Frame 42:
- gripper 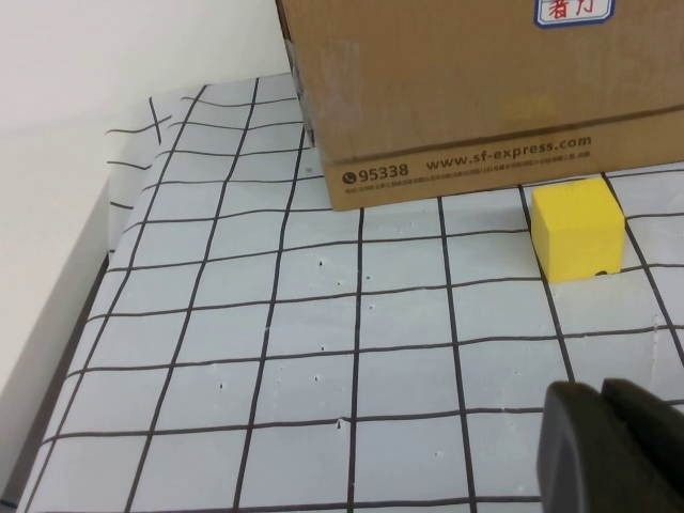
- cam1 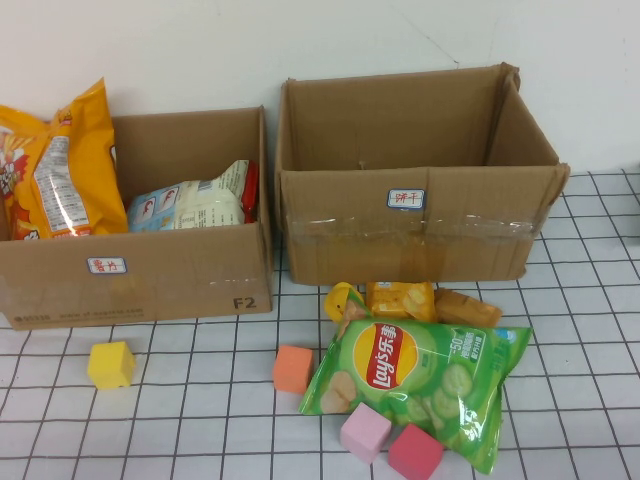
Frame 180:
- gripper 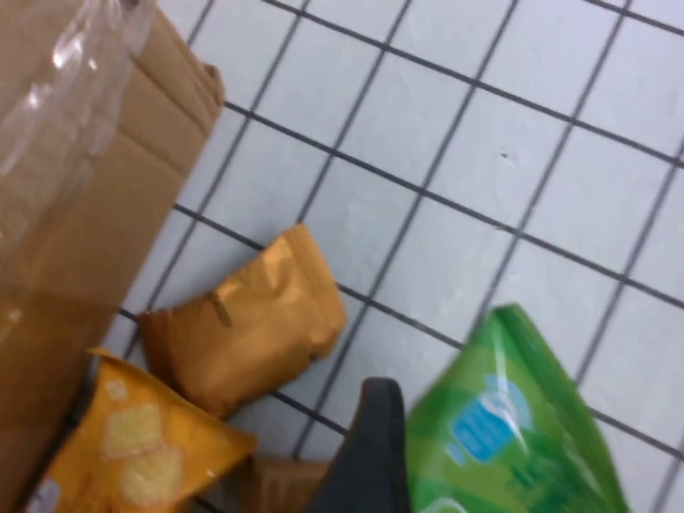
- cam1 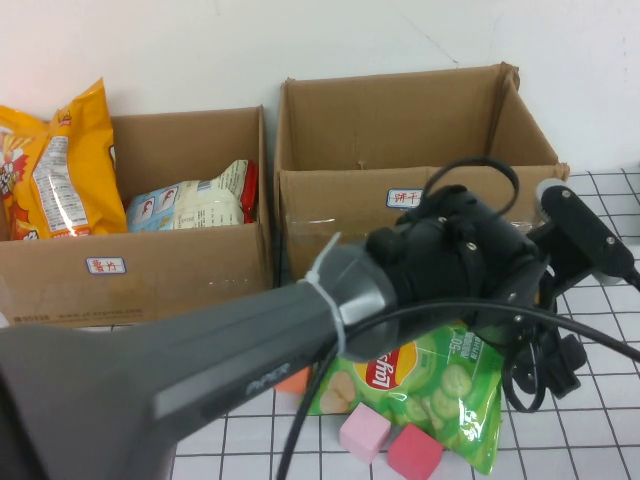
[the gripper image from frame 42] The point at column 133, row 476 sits 28.4 centimeters from the camera.
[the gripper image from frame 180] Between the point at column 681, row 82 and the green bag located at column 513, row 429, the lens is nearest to the green bag located at column 513, row 429.
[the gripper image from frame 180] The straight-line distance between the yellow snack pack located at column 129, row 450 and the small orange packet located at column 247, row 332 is 5.6 centimeters.
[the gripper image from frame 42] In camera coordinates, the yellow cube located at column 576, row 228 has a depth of 30.3 centimeters.
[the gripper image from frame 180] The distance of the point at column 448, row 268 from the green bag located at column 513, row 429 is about 10.7 centimeters.
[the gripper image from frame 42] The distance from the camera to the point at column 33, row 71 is 57.3 centimeters.
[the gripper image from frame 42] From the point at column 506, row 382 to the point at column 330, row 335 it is 8.9 centimeters.
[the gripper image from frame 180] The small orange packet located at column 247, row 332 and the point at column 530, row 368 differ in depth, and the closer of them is the point at column 530, row 368.
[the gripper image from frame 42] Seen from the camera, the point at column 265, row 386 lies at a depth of 30.8 centimeters.
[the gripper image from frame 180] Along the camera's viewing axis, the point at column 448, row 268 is 23.8 centimeters out.
